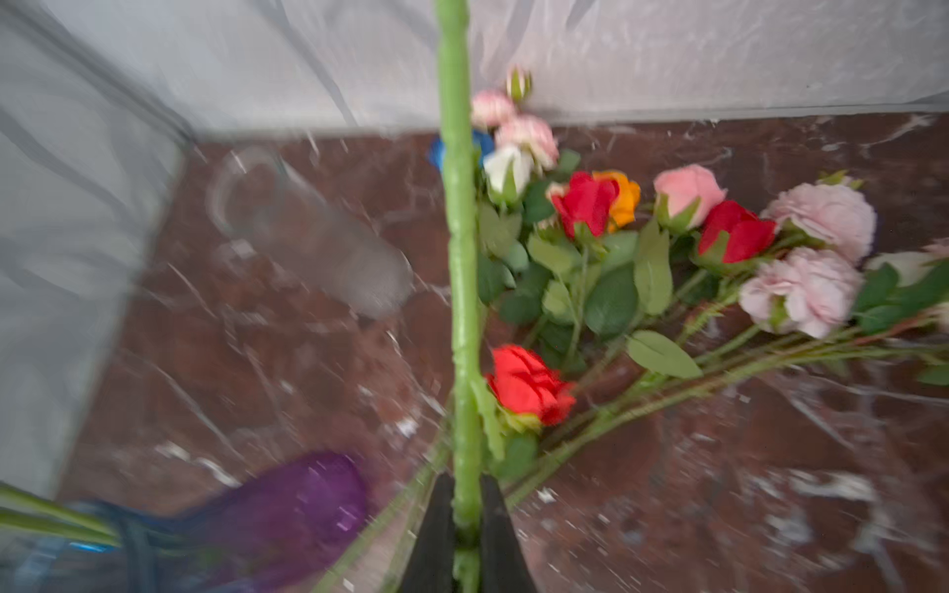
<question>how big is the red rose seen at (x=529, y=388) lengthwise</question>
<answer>Approx. 81 millimeters</answer>
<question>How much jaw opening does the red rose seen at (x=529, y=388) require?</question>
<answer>Approx. 49 millimeters</answer>
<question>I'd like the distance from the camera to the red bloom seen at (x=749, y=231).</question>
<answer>Approx. 287 millimeters</answer>
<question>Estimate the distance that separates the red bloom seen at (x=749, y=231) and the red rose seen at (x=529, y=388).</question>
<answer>Approx. 228 millimeters</answer>
